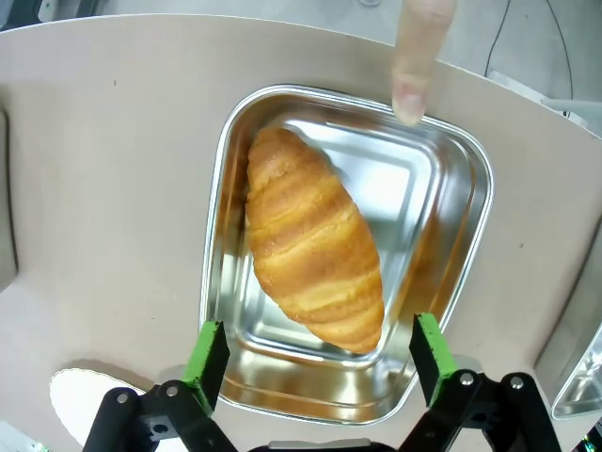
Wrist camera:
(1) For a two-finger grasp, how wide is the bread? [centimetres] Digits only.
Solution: 6.3
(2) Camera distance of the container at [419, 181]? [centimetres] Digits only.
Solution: 19.2
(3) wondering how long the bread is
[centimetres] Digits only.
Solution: 11.7
